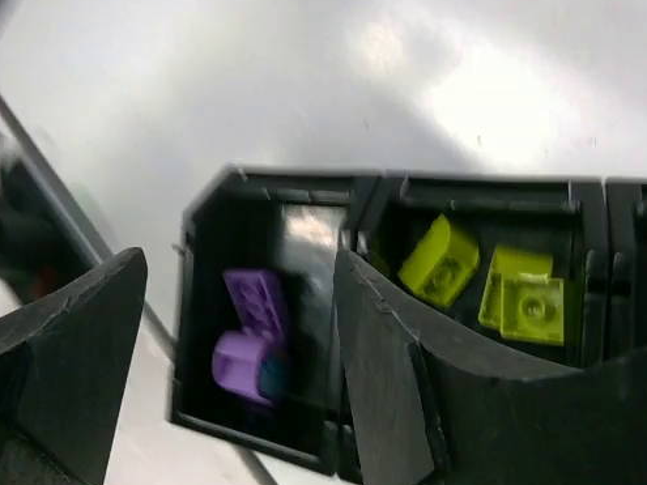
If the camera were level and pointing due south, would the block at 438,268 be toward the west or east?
West
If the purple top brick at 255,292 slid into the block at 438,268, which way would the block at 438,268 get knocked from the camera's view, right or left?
Right
